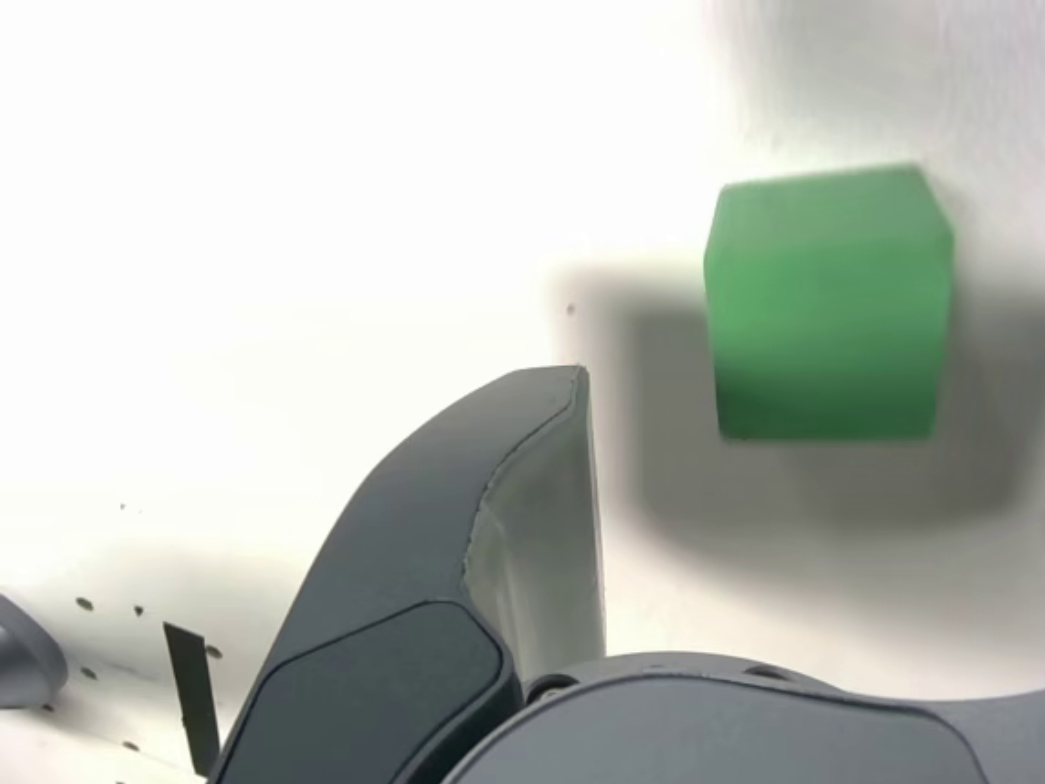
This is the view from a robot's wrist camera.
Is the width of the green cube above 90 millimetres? No
